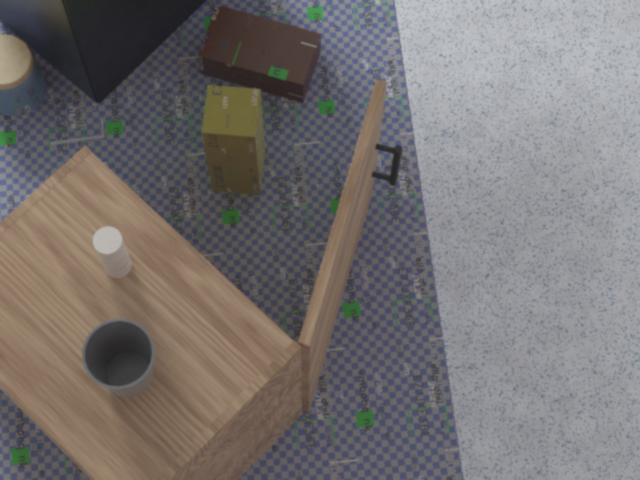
I need to know which is nearer the camera, the hex key located at [85, 138] or the cylinder located at [112, 252].
cylinder
Depth estimate for the cup located at [120, 357], please. Report lengths in meters. A rough figure will do.
1.5
Is the point at [489, 210] less than 4.8 m out from the lens? Return a boolean.
True
